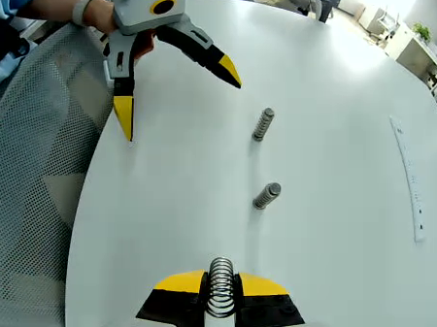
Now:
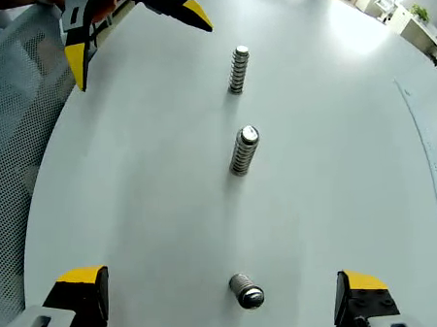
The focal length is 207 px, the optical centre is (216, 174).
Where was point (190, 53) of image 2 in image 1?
[218, 96]
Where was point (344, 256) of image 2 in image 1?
[333, 271]
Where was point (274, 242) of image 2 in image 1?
[283, 260]
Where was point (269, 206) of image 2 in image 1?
[281, 234]
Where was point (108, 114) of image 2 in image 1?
[148, 151]
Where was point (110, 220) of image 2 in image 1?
[158, 244]
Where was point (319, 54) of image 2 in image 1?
[325, 98]
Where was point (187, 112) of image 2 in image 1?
[219, 156]
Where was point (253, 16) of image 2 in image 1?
[270, 54]
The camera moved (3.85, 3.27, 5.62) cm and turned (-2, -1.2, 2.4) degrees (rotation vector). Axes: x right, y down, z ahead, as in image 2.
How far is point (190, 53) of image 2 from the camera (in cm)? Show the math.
In image 1: (218, 96)
Lens distortion: too large to triangulate
Depth by eye ≈ 24.5 cm
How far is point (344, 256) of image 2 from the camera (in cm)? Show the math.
In image 1: (333, 271)
Lens distortion: too large to triangulate
Depth by eye ≈ 16.2 cm
